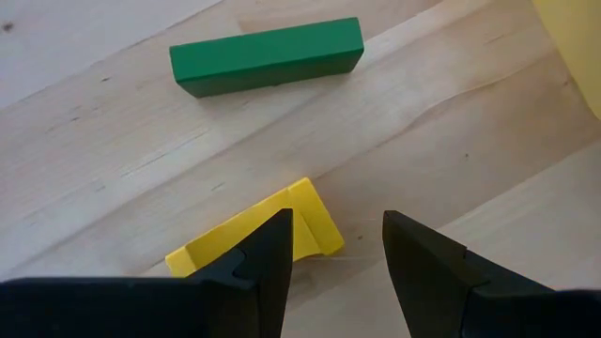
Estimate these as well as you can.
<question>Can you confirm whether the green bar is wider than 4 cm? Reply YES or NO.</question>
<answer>NO</answer>
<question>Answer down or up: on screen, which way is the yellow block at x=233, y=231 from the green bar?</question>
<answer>down</answer>
